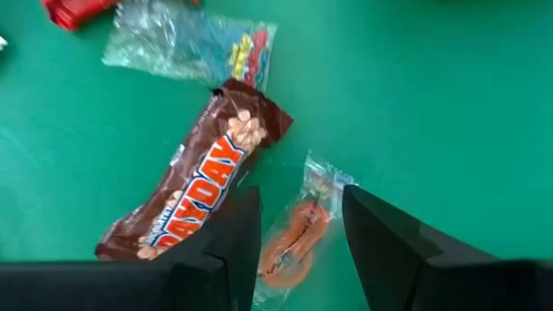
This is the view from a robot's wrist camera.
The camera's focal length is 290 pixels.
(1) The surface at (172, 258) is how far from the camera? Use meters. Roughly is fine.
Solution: 0.06 meters
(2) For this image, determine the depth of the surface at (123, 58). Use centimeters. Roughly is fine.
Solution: 14 centimeters
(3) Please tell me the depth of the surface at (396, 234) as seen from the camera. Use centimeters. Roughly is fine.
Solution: 7 centimeters
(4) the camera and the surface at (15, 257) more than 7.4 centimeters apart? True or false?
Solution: true
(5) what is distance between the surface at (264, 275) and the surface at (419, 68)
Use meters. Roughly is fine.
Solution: 0.13 meters
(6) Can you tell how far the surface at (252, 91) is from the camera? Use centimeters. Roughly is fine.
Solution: 12 centimeters
